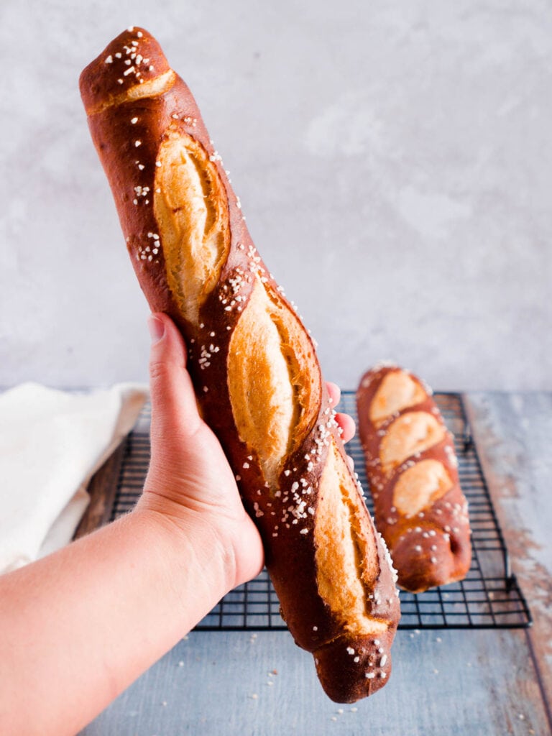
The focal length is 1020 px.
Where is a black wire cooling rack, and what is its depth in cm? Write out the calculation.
Location: (417, 609)
Edges: (114, 507), (509, 565)
Size in pixels = √((509 - 114)² + (565 - 507)²) = 399 px
Real size ≈ 28.7 cm
Distance from the camera = focal length · real size / size in pixels = 1020 · 28.7 / 399 = 73.4 cm
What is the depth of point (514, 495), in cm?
82.3
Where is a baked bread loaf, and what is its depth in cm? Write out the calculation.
Location: (245, 362)
Edges: (111, 42), (379, 686)
Size in pixels = √((379 - 111)² + (686 - 42)²) = 698 px
Real size ≈ 40.2 cm
Distance from the camera = focal length · real size / size in pixels = 1020 · 40.2 / 698 = 58.7 cm
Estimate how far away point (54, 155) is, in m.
0.83
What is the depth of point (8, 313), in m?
0.91
